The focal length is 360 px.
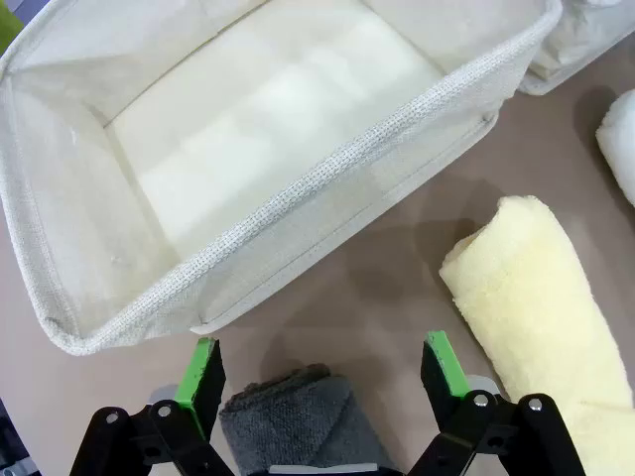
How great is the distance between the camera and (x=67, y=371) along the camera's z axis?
0.863ft

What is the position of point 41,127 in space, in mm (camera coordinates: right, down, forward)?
(-179, -76, 176)

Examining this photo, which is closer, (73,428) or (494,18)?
(494,18)

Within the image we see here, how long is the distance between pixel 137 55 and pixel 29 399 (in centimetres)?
35.6

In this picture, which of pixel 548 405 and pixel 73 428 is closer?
pixel 548 405

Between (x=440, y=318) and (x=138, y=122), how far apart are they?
0.945 ft

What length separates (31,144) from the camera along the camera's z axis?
0.16m

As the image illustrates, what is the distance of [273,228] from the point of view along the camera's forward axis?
0.416 ft

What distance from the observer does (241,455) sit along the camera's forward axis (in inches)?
6.80

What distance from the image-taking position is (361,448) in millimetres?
174

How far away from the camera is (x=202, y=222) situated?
0.837 ft

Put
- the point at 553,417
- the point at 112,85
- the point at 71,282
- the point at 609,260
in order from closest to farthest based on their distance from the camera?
the point at 553,417 < the point at 71,282 < the point at 609,260 < the point at 112,85

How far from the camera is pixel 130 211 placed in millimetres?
240

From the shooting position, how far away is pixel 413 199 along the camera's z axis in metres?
0.24

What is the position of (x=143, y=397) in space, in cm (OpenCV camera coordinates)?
(-14.1, 12.5, 25.1)

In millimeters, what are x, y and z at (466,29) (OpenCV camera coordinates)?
(93, -133, 182)

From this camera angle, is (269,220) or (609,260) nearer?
(269,220)

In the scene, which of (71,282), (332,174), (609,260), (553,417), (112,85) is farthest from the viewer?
(112,85)

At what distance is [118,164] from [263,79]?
5.54 inches

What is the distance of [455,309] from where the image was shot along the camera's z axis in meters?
0.23

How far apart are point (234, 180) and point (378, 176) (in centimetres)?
12.5

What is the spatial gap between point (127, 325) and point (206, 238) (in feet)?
0.46
